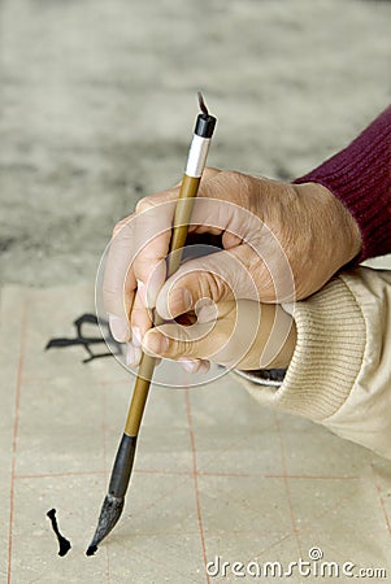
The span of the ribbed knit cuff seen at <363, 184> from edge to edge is 7.8 centimetres.
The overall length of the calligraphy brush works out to 26.5 centimetres.
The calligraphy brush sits 81.7 centimetres from the camera.
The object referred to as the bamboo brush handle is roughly 14.1 centimetres long.
